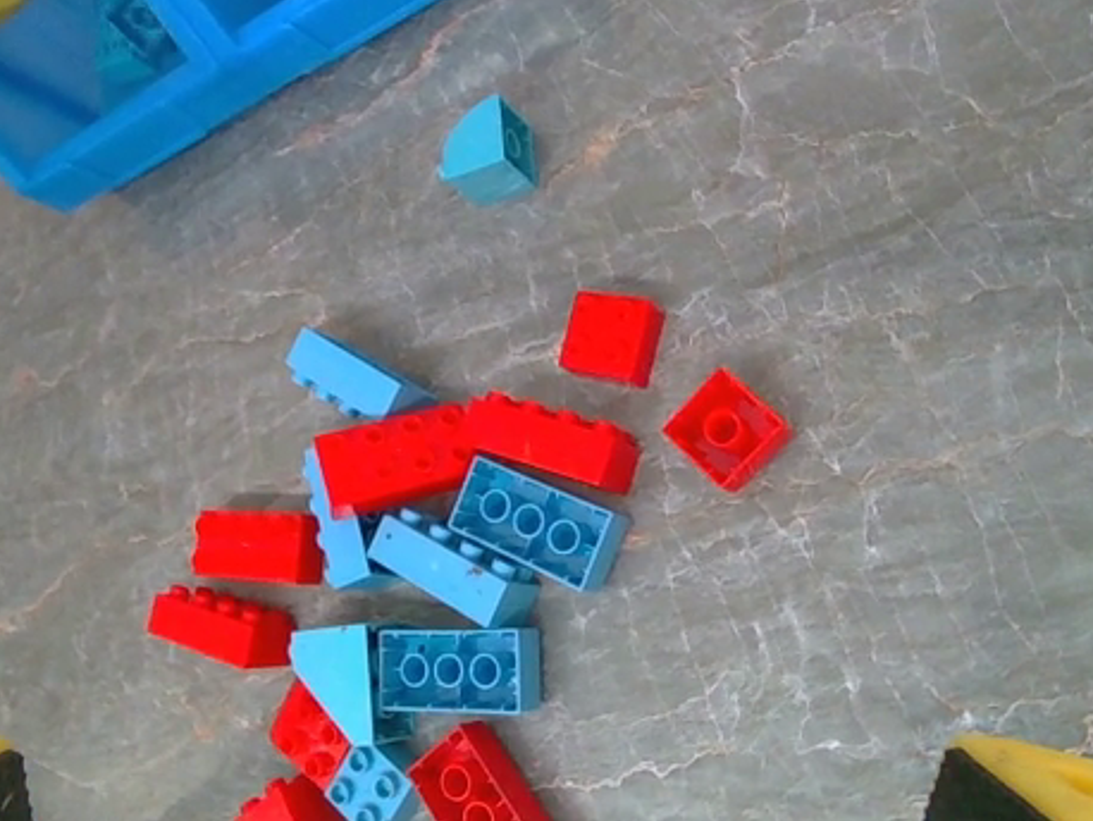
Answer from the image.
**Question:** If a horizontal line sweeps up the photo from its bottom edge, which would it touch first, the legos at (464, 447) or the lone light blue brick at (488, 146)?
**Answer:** the legos

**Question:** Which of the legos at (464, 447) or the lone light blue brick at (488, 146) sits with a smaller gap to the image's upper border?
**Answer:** the lone light blue brick

